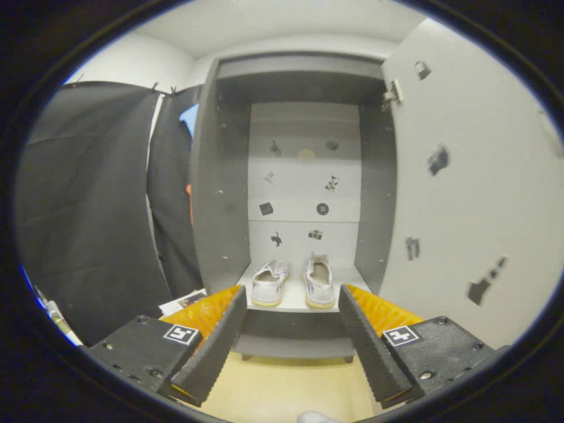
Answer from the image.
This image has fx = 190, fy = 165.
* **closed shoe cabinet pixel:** not in this picture
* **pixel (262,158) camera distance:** 24 in
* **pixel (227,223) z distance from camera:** 18 in
